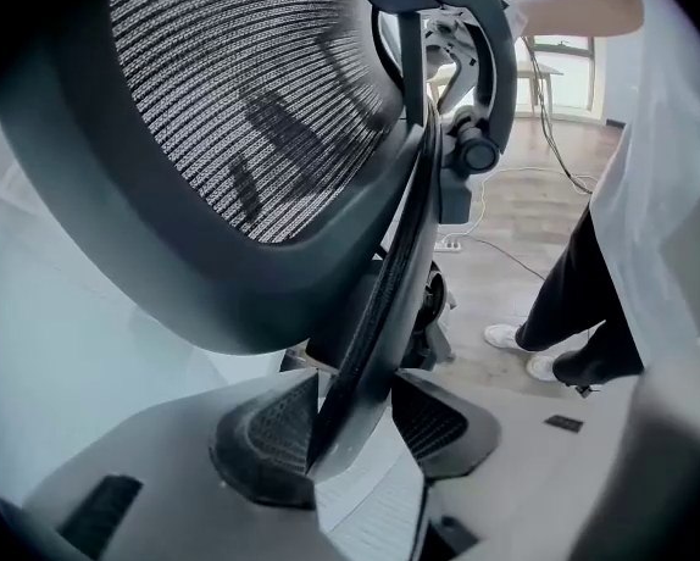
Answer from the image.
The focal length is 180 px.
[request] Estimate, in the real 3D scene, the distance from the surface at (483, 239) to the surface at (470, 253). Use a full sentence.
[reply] The straight-line distance between the surface at (483, 239) and the surface at (470, 253) is 15.2 centimetres.
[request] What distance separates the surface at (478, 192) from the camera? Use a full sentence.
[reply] The surface at (478, 192) appears at a camera distance of 128.1 centimetres.
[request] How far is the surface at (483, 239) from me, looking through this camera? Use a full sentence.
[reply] In camera coordinates, the surface at (483, 239) has a depth of 109.0 centimetres.
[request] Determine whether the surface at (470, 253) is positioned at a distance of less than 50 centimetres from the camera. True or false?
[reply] False.
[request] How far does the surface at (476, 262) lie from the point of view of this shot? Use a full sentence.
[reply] Along the camera's viewing axis, the surface at (476, 262) is 104.8 centimetres out.
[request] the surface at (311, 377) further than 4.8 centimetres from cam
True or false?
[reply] True.
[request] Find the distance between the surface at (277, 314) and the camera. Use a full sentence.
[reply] As far as I can tell, the surface at (277, 314) is 12.2 centimetres from the camera.
